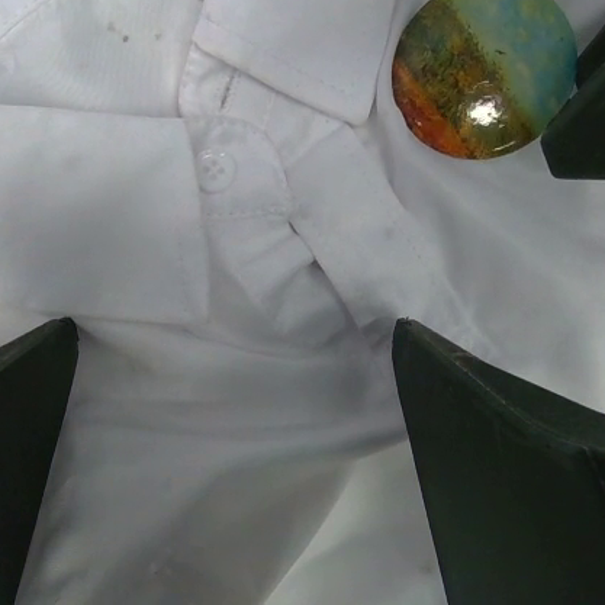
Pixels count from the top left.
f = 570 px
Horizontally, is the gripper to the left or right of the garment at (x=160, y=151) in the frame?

right

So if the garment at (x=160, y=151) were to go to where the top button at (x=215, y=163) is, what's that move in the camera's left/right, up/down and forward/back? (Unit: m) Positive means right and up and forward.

[0.012, -0.001, 0.010]

